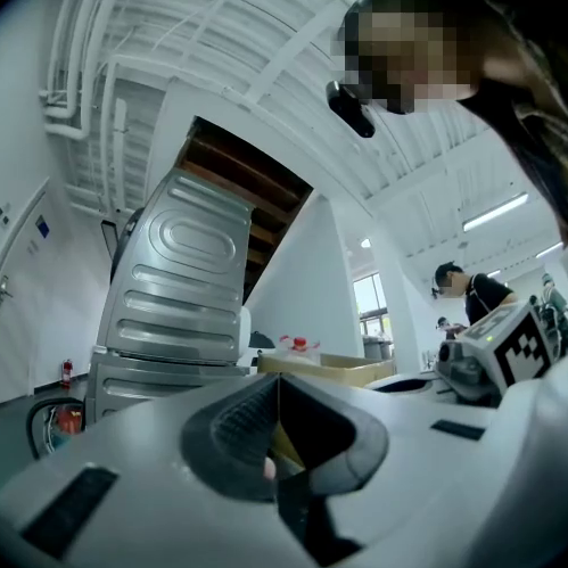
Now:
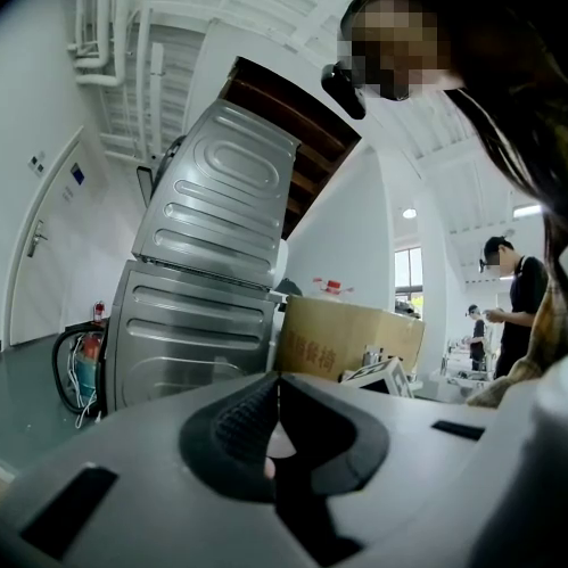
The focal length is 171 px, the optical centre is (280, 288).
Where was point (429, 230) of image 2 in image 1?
[385, 260]
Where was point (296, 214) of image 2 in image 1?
[259, 265]
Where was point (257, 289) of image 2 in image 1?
[223, 366]
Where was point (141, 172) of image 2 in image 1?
[106, 226]
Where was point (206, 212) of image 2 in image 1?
[165, 296]
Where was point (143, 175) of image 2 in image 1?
[108, 230]
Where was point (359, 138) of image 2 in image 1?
[311, 189]
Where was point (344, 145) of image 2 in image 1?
[298, 196]
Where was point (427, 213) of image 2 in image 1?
[381, 245]
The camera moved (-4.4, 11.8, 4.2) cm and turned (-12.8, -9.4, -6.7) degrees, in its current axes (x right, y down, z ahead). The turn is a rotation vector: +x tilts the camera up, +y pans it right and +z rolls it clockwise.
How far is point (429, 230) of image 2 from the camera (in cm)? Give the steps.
In image 1: (385, 260)
Lens distortion: too large to triangulate
Depth by eye ≈ 149.1 cm
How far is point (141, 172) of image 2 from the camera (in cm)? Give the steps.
In image 1: (106, 226)
Lens distortion: too large to triangulate
Depth by eye ≈ 154.0 cm
